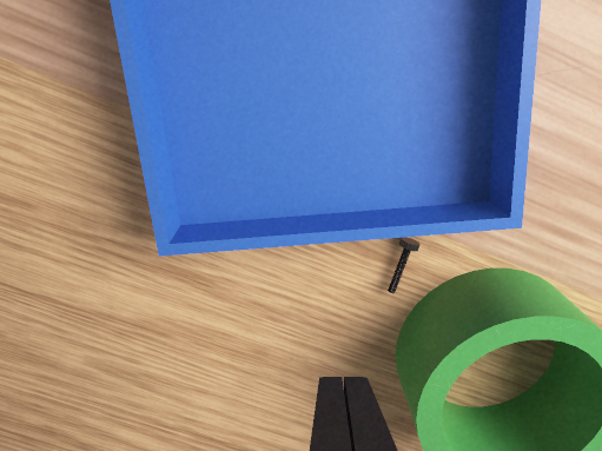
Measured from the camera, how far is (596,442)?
0.747 ft

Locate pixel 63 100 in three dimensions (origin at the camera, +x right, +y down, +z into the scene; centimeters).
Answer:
(-10.6, -5.5, 21.7)

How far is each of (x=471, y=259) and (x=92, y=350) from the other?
0.204 metres

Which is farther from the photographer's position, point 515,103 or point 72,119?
point 72,119

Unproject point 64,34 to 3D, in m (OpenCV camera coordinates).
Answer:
(-0.100, -0.081, 0.208)

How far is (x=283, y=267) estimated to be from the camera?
0.247 meters

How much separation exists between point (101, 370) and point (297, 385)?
0.107 metres

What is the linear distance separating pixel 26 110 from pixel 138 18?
70 mm

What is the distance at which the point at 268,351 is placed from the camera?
0.263m

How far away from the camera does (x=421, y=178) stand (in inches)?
9.02

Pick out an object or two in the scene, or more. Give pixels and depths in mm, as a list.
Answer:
- tray (328, 88): 215 mm
- bolt (402, 263): 240 mm

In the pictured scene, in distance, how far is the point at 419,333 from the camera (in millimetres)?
238

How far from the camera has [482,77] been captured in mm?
214

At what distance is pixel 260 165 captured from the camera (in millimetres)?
226

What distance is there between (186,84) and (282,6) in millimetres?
52

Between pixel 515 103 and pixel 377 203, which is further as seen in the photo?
pixel 377 203

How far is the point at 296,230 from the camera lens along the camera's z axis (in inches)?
8.51
